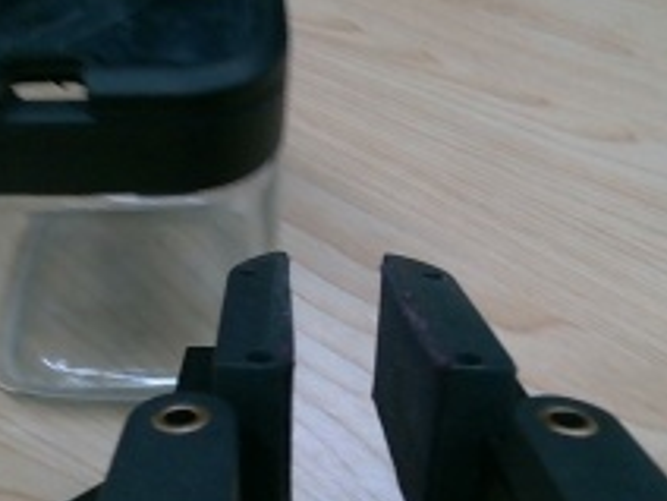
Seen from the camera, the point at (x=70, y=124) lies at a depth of 0.097 m.
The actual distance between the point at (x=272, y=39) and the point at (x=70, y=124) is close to 0.035 m.
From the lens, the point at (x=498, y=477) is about 0.077 m away.
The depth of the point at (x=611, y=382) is 0.172 m.
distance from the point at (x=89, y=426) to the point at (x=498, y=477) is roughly 0.105 m
